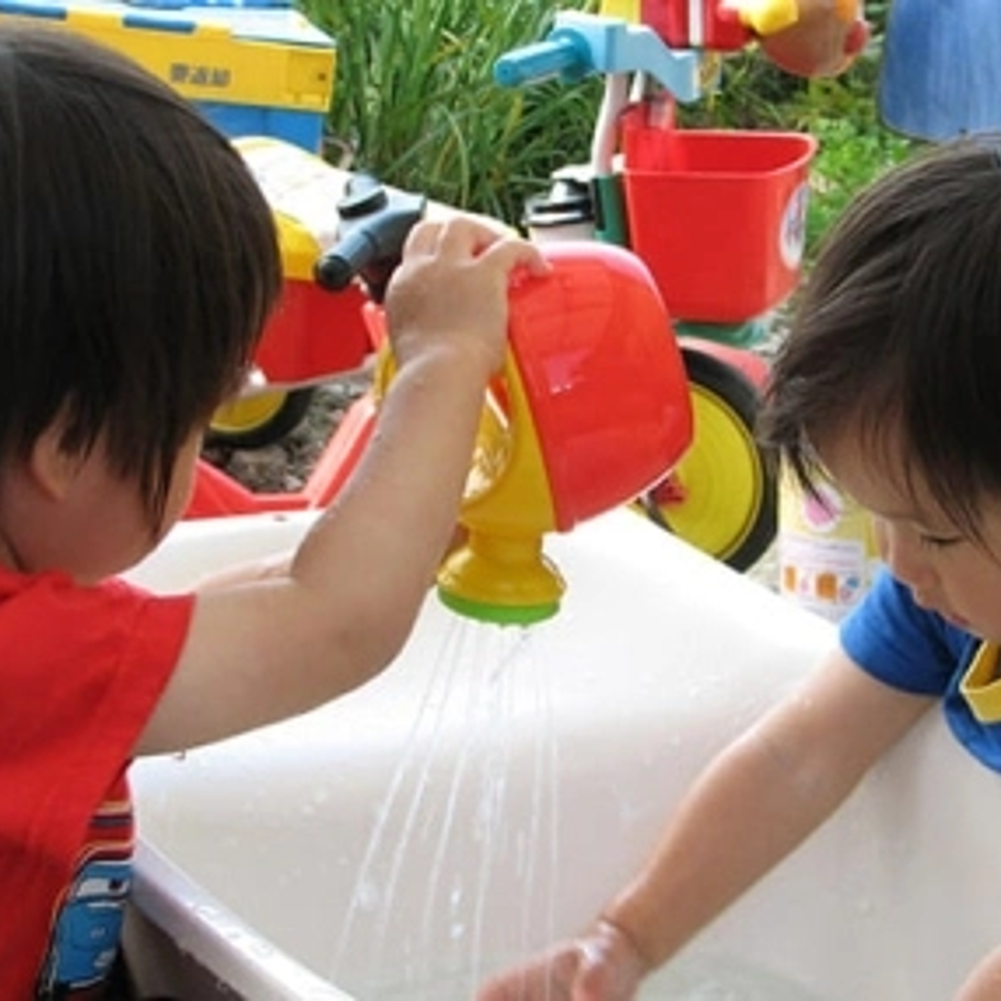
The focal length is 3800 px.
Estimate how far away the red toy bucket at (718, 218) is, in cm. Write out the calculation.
Edges: (718, 130), (718, 324)
True size ≈ 12.0 cm
Size in the image = 324 - 130 = 194 px
Distance = focal length * true size / size in the image = 3800 * 12.0 / 194 = 235.1 cm
